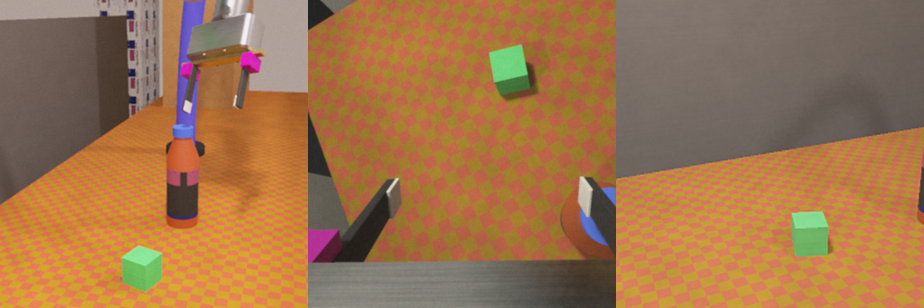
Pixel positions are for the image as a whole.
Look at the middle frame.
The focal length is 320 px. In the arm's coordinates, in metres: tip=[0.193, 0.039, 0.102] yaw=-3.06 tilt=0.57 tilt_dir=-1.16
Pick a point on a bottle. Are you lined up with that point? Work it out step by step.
Bottle: at (587, 224)
Spot straight below the gripper: (526, 208)
Error right in the picture ≈ 0.046 m
Error up in the picture ≈ -0.016 m
Picture right, in the arm's axes = (cos(yaw), sin(yaw)) = (cos(-3.06), sin(-3.06)) = (-0.997, -0.082)
Picture up, in the arm's axes = (-sin(yaw), cos(yaw)) = (0.082, -0.997)
Move = error right * picture right + error up * picture up = 0.046 * (-0.997, -0.082) + (-0.016) * (0.082, -0.997) = (-0.047, 0.012) m
Target = tip + move = (0.193, 0.039) + (-0.047, 0.012) = (0.146, 0.051) m
Distance to move = sqrt((-0.047)^2 + 0.012^2) = 0.049 m
Lined up (within 0.02 m)? 0.049 >= 0.02, so no
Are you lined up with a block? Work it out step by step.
Block: at (510, 70)
Spot straight below the gripper: (526, 208)
Error right in the picture ≈ -0.009 m
Error up in the picture ≈ 0.137 m
Picture right, in the arm's axes = (cos(yaw), sin(yaw)) = (cos(-3.06), sin(-3.06)) = (-0.997, -0.082)
Picture up, in the arm's axes = (-sin(yaw), cos(yaw)) = (0.082, -0.997)
Move = error right * picture right + error up * picture up = -0.009 * (-0.997, -0.082) + 0.137 * (0.082, -0.997) = (0.020, -0.136) m
Target = tip + move = (0.193, 0.039) + (0.020, -0.136) = (0.213, -0.097) m
Distance to move = sqrt(0.020^2 + (-0.136)^2) = 0.137 m
Lined up (within 0.02 m)? 0.137 >= 0.02, so no
